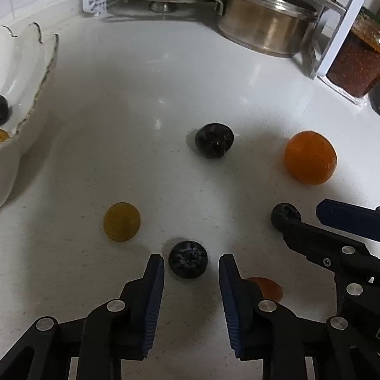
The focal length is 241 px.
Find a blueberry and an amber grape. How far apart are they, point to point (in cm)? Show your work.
Blueberry: pixel (188, 259), depth ~ 13.0 cm
Amber grape: pixel (122, 222), depth ~ 13.2 cm
Difference in the image plane ~ 4.3 cm
Depth difference = 13.2 - 13.0 = 0.2 cm
Distance = sqrt(difference in the image plane**2 + depth difference**2) = sqrt(4.3**2 + 0.2**2) = 4.3 cm
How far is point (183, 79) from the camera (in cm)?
23.2
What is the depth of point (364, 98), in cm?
30.1
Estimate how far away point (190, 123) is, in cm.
20.0
